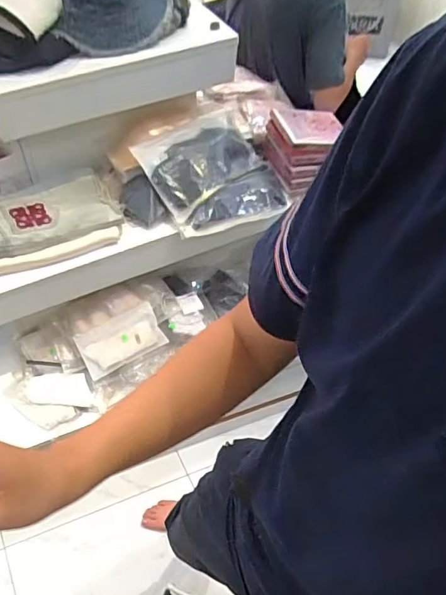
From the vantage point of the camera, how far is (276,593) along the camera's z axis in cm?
38.5

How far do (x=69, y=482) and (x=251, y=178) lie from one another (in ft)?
3.772

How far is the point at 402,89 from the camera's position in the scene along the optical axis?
29.0cm

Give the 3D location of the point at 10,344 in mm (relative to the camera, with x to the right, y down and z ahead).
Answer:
(-647, 152, 1364)

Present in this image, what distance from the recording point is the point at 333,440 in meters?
0.316

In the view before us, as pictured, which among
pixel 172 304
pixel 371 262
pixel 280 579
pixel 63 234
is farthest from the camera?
pixel 172 304

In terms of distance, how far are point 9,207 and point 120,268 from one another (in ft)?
1.047

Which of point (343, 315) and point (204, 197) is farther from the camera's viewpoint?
point (204, 197)

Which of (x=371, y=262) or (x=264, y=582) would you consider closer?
(x=371, y=262)

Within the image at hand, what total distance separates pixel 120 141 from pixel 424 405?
1.327m

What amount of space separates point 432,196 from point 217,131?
121.2 centimetres

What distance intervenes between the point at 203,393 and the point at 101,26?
3.562 ft

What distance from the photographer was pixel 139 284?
135.0cm

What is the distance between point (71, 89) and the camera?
1186 millimetres

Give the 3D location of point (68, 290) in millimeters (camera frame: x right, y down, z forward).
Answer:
(-407, -3, 1222)

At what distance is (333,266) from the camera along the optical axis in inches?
12.38

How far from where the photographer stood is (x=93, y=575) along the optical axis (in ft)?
3.766

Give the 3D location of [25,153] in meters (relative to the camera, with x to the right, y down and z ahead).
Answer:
(-0.529, -0.356, 1.318)

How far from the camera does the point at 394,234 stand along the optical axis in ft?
0.898

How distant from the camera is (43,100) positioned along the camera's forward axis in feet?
3.811

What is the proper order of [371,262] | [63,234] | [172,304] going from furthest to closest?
[172,304]
[63,234]
[371,262]

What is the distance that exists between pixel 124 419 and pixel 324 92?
158.9 cm

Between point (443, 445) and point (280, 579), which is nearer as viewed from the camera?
point (443, 445)
